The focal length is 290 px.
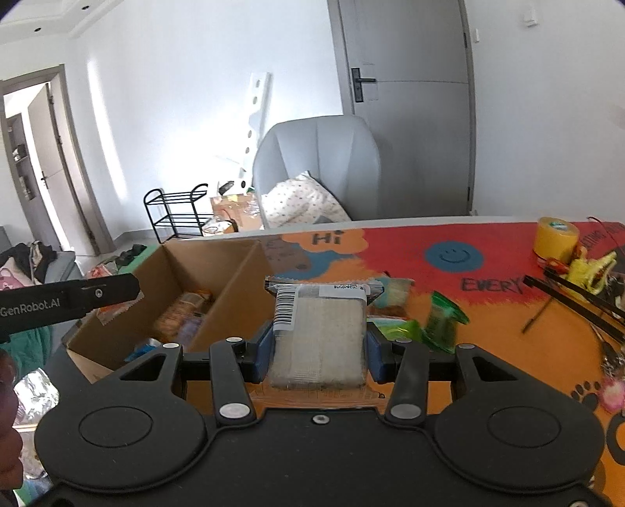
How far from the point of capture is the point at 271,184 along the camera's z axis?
1.027m

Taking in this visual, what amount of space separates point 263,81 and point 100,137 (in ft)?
5.590

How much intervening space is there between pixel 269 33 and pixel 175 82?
0.788 m

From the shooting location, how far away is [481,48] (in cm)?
115.5

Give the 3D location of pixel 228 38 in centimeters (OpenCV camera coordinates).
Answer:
(-62.5, -147.8, 147.7)

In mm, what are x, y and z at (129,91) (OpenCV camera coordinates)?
(-1574, -1365, 1710)

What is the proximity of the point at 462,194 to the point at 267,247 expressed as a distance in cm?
177.5

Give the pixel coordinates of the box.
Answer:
[218, 281]

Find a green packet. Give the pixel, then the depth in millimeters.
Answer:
(443, 317), 266 millimeters

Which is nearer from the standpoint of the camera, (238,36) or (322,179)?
(322,179)

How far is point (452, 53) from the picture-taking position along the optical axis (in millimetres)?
1354

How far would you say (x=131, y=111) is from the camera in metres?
1.806

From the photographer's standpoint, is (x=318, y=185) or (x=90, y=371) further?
(x=318, y=185)

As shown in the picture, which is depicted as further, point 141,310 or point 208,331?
point 141,310

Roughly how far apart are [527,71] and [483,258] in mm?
1054

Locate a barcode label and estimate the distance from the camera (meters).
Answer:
(284, 308), 0.134 meters

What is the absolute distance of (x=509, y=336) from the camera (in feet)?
0.882

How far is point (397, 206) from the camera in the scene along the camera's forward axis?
6.534 feet

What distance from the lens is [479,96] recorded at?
1389mm

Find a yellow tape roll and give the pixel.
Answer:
(557,235)

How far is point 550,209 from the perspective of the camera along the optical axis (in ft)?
2.819

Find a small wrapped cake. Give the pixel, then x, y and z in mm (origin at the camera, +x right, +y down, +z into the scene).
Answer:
(395, 290), at (87, 38, 336)
